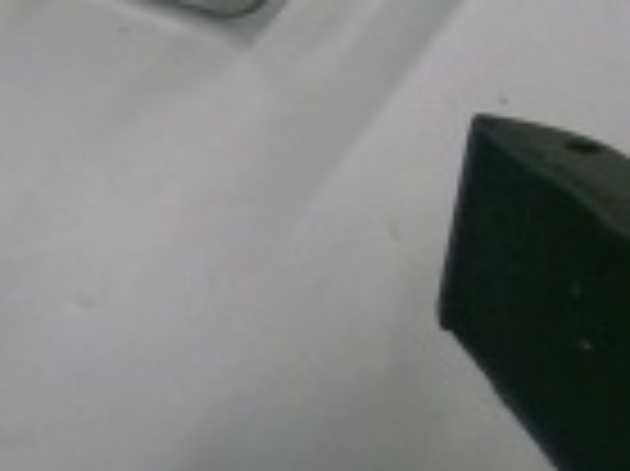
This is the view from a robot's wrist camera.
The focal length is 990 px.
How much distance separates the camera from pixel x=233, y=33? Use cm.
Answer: It's 17.1 cm away.
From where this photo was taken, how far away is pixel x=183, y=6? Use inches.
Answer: Maybe 7.0 in.
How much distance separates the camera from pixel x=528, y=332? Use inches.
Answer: Pixel x=528, y=332 sits about 4.0 in away.
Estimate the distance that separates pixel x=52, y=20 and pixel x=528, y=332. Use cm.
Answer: Approximately 11.6 cm.
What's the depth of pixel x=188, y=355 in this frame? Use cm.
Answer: Around 13.9 cm.
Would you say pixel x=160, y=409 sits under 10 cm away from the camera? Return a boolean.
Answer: false
